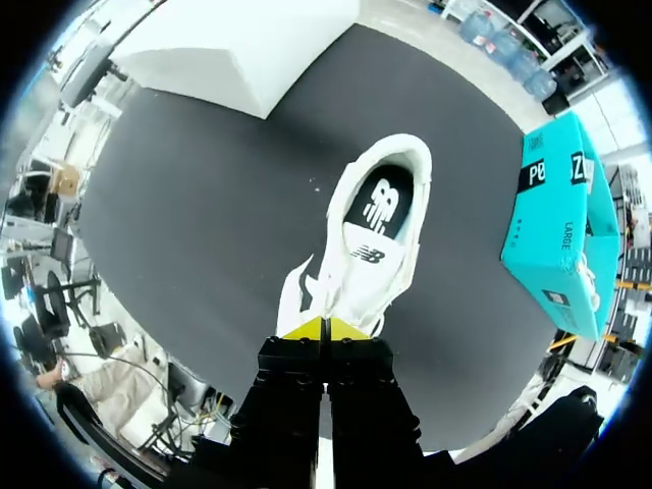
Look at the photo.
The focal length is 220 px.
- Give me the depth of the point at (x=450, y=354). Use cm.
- About 26.1 centimetres.
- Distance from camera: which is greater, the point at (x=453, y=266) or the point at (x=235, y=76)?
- The point at (x=453, y=266).
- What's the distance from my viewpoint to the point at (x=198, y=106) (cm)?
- About 25.6 centimetres.
